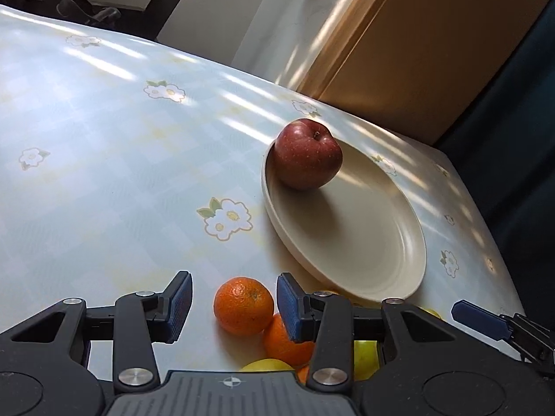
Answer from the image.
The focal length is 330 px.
How far should the jaws open to grab the red apple seen at x=308, y=155? A rough figure will do.
63 millimeters
What is the depth value of the red apple seen at x=308, y=155? A rough figure will do.
264 millimeters
How far away does the cream plate seen at x=371, y=247 sit from the point where this was shot? A rough figure will do.
304 millimeters
